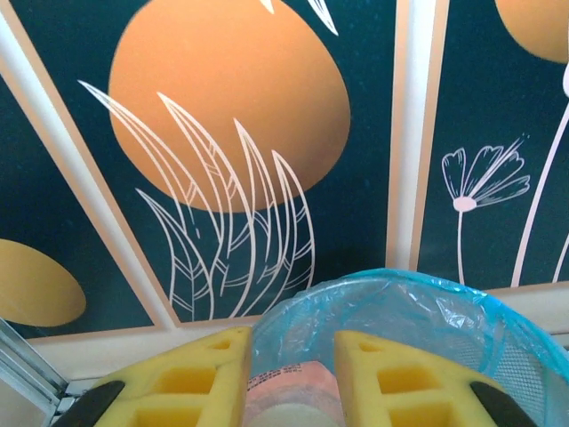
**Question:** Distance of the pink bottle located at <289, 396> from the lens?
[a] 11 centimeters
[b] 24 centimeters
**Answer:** [a] 11 centimeters

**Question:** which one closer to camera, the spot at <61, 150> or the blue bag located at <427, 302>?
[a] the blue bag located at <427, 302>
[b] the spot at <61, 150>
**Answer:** [a] the blue bag located at <427, 302>

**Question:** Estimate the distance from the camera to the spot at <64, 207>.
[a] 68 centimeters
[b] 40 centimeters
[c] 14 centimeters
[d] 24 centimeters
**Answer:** [b] 40 centimeters

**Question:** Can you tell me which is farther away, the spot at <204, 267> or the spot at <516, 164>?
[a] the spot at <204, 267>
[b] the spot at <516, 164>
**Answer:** [a] the spot at <204, 267>

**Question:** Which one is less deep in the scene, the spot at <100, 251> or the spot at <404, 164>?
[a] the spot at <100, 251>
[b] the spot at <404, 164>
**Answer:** [b] the spot at <404, 164>

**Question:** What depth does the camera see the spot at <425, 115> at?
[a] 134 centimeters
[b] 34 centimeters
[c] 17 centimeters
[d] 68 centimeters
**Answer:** [b] 34 centimeters

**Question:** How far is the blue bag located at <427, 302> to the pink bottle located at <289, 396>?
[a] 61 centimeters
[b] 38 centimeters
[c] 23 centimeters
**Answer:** [c] 23 centimeters

